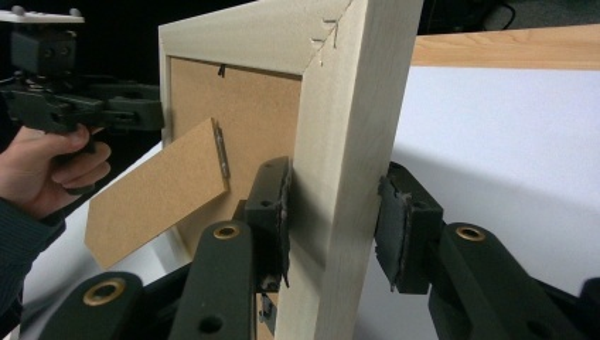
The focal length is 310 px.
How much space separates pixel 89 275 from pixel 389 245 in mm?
393

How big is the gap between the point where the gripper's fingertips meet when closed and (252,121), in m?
0.06

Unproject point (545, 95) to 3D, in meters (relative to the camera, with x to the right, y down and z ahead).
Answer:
(0.191, -0.057, 0.237)

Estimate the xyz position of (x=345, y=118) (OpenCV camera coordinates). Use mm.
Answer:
(11, -13, 76)

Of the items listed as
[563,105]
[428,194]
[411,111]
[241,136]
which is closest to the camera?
[428,194]

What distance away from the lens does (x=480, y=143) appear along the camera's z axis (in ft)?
0.77

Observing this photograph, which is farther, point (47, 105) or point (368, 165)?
point (47, 105)

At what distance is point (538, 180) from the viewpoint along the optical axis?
0.19m

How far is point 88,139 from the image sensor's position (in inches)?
10.05

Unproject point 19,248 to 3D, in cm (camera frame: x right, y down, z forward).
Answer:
(-25.5, 7.2, 27.8)

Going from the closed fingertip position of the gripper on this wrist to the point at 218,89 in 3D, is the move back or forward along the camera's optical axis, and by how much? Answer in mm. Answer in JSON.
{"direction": "forward", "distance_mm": 76}

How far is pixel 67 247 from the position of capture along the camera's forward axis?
43.1cm

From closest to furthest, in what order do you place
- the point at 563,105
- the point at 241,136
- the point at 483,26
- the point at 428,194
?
the point at 428,194 < the point at 241,136 < the point at 563,105 < the point at 483,26

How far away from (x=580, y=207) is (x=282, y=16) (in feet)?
0.64

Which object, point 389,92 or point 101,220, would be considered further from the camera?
point 101,220

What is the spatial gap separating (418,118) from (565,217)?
141mm

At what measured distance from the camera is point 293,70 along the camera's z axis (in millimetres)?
94

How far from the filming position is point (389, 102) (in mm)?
82

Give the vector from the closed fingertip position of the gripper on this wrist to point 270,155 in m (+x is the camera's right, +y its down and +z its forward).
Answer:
(-0.021, -0.013, 0.024)

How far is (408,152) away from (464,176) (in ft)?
0.17

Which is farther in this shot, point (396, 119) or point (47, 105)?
point (47, 105)

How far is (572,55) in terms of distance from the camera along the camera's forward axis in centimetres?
28.1

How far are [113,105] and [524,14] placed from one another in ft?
5.74

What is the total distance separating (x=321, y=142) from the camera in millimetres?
84

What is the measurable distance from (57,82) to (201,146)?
6.27 inches

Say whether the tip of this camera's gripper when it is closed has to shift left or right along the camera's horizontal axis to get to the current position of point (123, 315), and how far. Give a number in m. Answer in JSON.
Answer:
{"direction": "left", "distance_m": 0.037}

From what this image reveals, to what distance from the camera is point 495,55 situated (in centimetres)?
32.9
